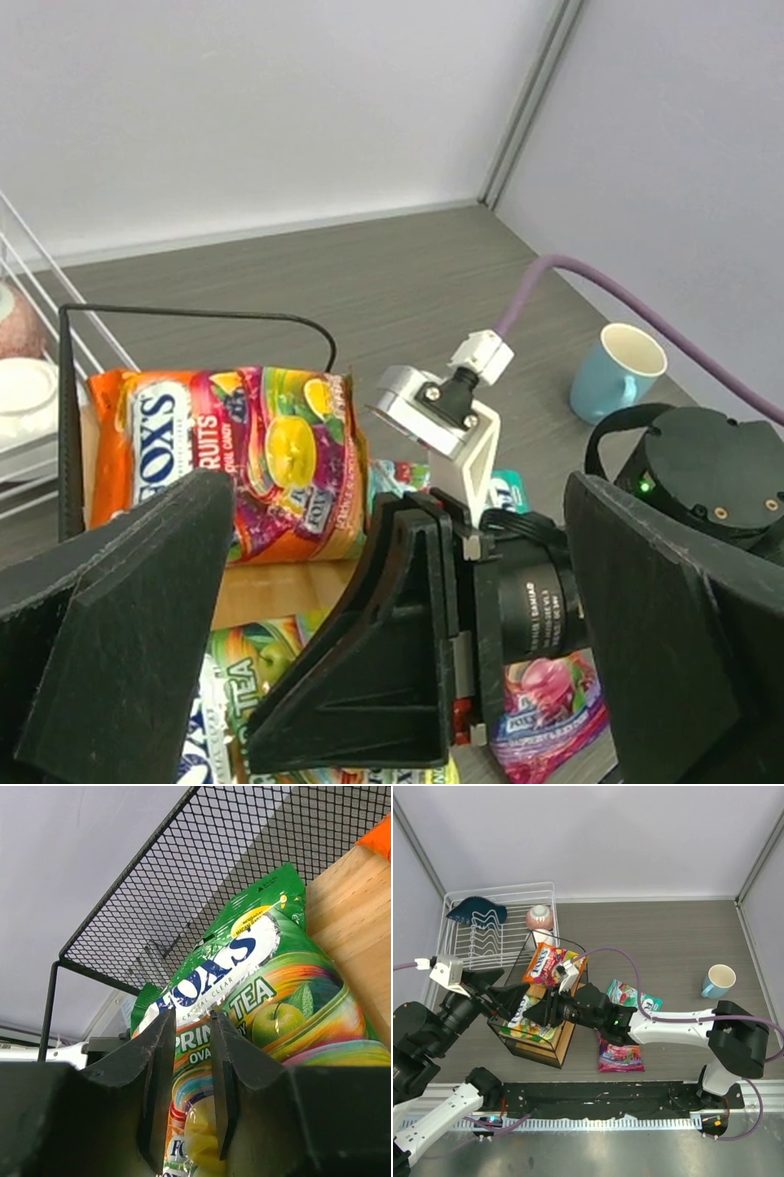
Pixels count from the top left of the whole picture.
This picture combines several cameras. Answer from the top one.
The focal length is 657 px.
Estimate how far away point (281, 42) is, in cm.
70.0
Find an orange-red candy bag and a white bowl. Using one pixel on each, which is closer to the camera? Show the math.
Orange-red candy bag: at (235, 458), depth ≈ 36.0 cm
White bowl: at (0, 409), depth ≈ 48.1 cm
Compare the depths: 36.0 < 48.1
Closer: orange-red candy bag
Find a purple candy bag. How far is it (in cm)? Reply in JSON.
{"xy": [545, 719], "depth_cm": 48.9}
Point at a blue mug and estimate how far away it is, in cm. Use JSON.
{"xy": [614, 367], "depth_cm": 71.0}
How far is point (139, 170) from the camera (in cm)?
70.7
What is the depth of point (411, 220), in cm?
96.9
